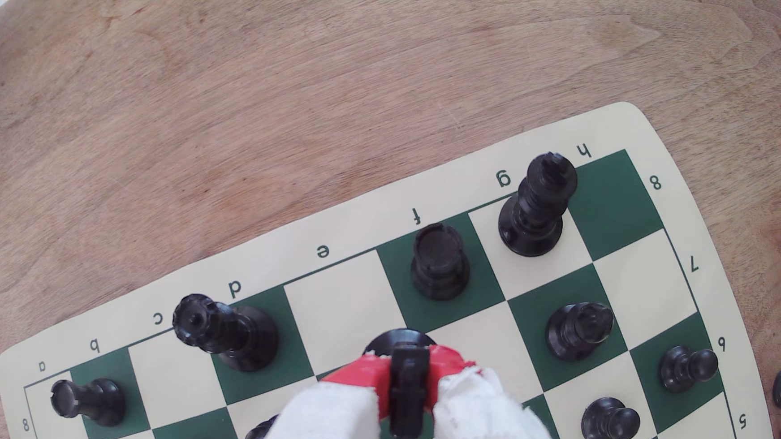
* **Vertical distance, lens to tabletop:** 201 mm.
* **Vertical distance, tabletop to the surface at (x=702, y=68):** 0 mm.
